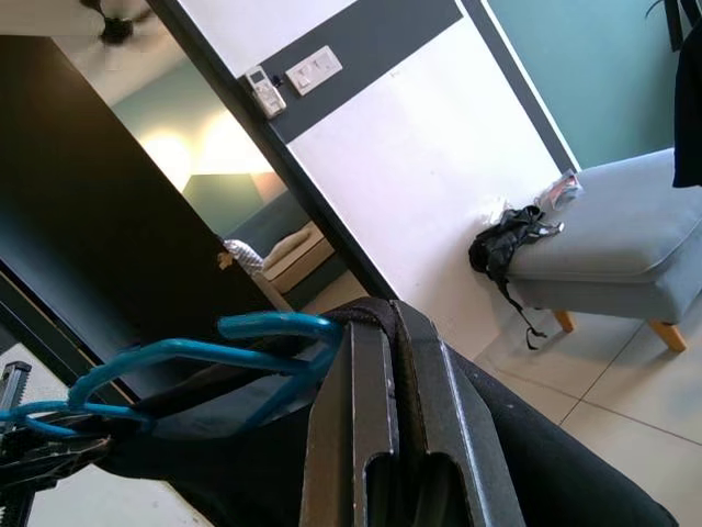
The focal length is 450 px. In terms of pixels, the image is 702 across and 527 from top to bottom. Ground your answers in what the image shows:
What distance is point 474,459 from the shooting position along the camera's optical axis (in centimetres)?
6.5

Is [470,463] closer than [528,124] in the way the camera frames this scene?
Yes

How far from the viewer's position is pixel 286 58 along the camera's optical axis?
46.49 inches

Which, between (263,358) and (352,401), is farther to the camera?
(263,358)

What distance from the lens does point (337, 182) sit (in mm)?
1234

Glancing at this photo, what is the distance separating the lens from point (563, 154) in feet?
4.617

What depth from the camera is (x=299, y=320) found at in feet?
0.342

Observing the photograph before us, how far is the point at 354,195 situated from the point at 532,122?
627mm

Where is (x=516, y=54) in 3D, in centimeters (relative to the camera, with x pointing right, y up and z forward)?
(51.6, 62.8, 137.2)

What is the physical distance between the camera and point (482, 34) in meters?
1.349

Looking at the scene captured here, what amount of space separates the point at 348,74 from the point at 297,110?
0.592ft

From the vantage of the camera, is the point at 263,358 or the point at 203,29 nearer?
the point at 263,358

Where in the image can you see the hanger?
(219,350)

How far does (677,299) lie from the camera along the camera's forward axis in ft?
3.066

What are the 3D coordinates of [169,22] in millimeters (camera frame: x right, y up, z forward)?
(-446, 578, 1093)

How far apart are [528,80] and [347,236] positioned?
29.86 inches

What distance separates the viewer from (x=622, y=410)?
3.275 feet

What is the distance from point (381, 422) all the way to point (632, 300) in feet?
3.641
